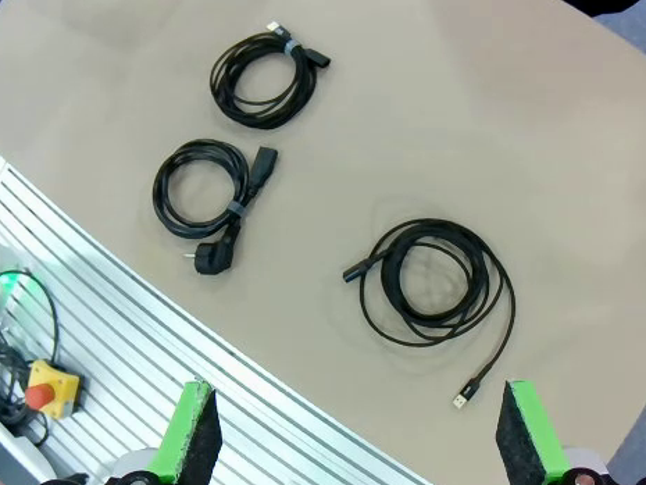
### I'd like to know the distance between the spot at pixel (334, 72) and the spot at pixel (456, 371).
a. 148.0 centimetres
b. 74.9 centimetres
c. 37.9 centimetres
c

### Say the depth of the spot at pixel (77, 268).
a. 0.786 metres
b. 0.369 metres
a

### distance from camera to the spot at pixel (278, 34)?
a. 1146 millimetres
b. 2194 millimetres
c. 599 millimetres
c

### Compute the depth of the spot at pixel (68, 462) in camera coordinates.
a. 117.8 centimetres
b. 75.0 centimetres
b

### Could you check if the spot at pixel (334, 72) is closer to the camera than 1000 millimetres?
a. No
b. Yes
b

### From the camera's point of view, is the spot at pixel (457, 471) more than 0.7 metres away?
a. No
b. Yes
a

